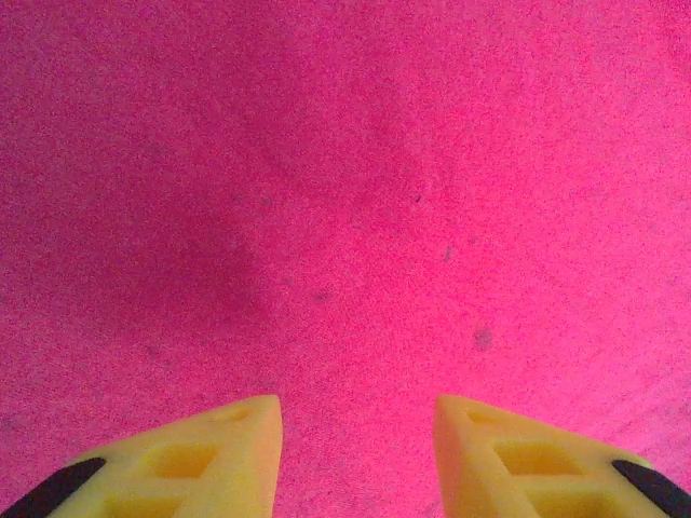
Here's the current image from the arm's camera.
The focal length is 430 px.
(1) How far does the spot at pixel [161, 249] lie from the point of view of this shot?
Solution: ~10.4 centimeters
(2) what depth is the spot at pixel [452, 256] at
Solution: ~14.9 centimeters
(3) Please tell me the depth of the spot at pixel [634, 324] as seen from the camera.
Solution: ~22.3 centimeters
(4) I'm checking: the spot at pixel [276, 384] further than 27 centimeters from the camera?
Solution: no
